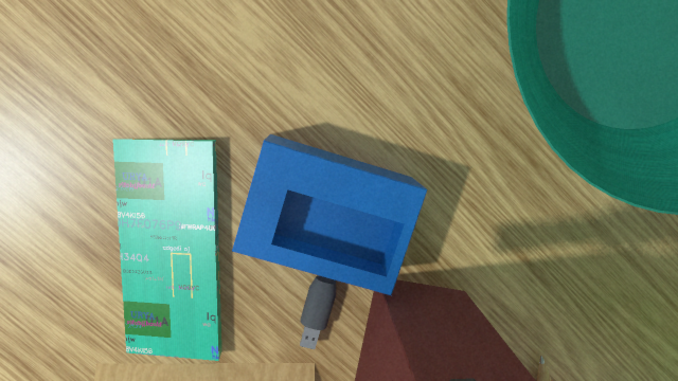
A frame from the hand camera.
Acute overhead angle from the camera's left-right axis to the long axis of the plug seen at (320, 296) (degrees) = 74
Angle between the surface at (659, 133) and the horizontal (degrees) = 55
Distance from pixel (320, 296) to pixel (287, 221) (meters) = 0.044
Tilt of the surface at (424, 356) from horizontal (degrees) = 90
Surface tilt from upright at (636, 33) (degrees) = 90
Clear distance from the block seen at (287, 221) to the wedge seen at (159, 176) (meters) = 0.012
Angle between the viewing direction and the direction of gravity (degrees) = 11
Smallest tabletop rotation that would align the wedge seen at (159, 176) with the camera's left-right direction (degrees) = 89
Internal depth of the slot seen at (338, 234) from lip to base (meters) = 0.019
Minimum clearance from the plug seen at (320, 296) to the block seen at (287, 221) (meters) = 0.011
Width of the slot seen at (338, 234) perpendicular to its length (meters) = 0.026
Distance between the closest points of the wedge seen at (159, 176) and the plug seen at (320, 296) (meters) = 0.042
